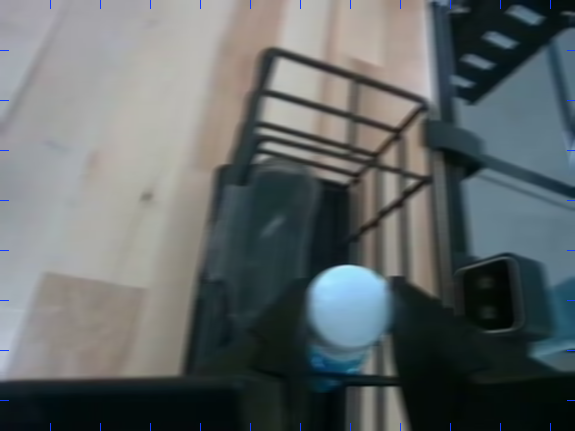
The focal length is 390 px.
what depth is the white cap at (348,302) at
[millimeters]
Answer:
95 mm
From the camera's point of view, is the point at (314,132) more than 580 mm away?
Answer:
no
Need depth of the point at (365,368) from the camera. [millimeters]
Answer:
215 mm
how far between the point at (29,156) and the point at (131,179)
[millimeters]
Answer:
49 mm
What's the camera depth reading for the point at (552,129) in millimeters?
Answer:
1806 mm
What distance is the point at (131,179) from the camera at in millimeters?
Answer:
217 mm
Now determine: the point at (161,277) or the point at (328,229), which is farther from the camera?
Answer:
the point at (328,229)
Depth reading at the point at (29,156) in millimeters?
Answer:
205 mm
